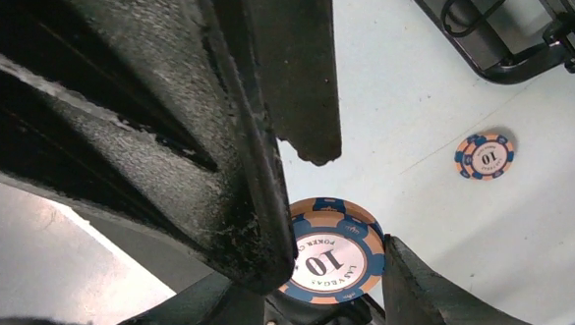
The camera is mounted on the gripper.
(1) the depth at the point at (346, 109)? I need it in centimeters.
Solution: Approx. 32.7 centimeters.
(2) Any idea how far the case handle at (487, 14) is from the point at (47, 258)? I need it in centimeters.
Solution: Approx. 40.6 centimeters.
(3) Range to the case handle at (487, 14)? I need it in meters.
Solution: Approx. 0.271 meters.
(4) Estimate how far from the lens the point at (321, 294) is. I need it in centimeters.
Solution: Approx. 14.0 centimeters.
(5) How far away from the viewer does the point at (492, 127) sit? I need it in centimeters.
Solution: Approx. 32.5 centimeters.
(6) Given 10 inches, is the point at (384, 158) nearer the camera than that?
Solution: No.
